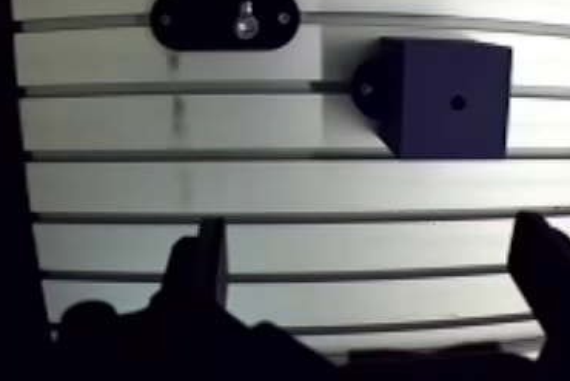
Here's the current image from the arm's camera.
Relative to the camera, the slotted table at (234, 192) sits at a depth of 45 cm.
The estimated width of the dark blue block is 7 cm.
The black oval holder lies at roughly 40 cm from the camera.
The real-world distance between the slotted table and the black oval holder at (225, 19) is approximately 13 cm.
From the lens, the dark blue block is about 36 cm away.
